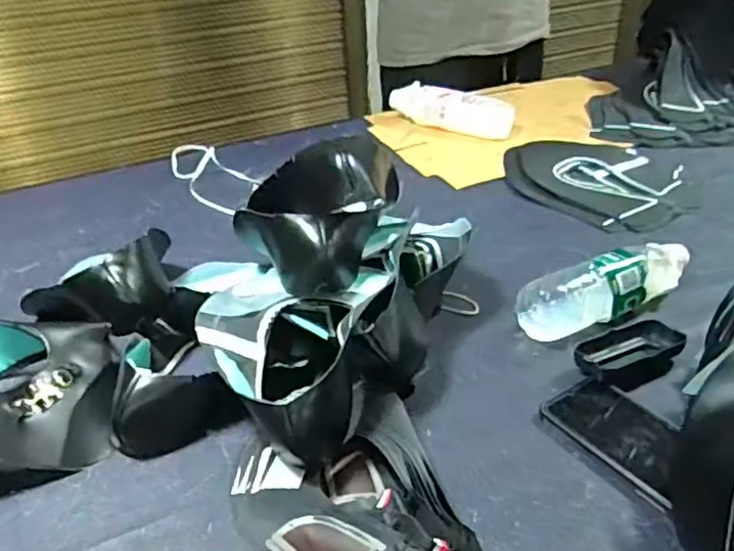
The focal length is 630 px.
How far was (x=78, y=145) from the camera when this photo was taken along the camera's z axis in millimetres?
2146

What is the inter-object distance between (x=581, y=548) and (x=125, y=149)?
2.10m

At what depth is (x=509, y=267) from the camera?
30.38 inches

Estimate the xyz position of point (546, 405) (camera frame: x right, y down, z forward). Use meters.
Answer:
(0.162, 0.117, 0.550)

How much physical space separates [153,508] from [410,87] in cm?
90.5

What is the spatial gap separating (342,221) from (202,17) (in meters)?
1.80

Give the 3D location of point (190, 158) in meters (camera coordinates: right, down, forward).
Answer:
(-0.287, -0.187, 1.069)

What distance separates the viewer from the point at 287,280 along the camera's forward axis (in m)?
0.60

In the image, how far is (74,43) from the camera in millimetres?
2112

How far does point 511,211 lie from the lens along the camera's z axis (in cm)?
91.6

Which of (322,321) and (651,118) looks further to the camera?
(651,118)

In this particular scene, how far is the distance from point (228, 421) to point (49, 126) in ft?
6.14

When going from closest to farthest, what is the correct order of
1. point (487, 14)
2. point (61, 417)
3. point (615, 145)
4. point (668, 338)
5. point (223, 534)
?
point (223, 534) < point (61, 417) < point (668, 338) < point (615, 145) < point (487, 14)

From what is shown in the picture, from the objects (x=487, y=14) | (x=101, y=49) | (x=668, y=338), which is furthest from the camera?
(x=101, y=49)

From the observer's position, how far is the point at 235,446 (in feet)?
1.76

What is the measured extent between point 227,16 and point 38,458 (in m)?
1.92

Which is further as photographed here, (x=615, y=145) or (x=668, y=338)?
(x=615, y=145)

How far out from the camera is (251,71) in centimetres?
221.2

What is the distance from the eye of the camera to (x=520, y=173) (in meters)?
1.01

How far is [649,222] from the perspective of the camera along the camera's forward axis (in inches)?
33.52

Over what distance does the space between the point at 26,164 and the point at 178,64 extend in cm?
58.1

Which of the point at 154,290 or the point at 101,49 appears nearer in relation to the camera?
the point at 154,290

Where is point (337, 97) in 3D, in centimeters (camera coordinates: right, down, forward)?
(-9.8, -61.7, 228.6)
